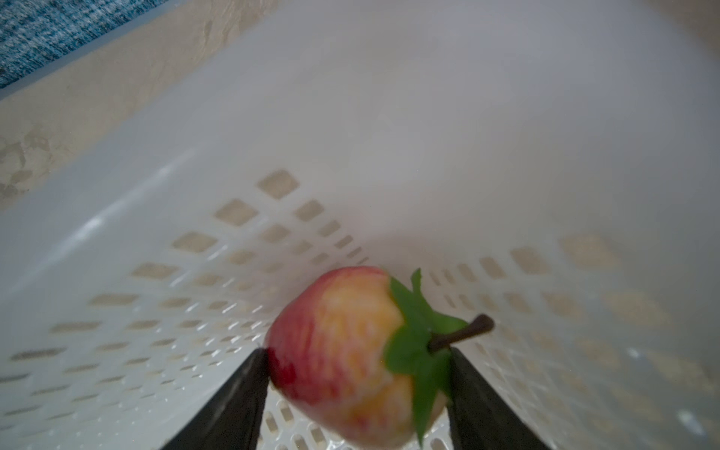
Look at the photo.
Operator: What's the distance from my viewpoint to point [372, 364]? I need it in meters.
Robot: 0.071
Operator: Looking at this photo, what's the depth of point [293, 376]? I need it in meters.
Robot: 0.077
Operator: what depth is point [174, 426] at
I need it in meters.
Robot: 0.145
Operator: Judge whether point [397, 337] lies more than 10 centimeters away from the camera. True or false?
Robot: False.
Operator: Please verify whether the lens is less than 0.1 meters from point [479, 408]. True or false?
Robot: True.
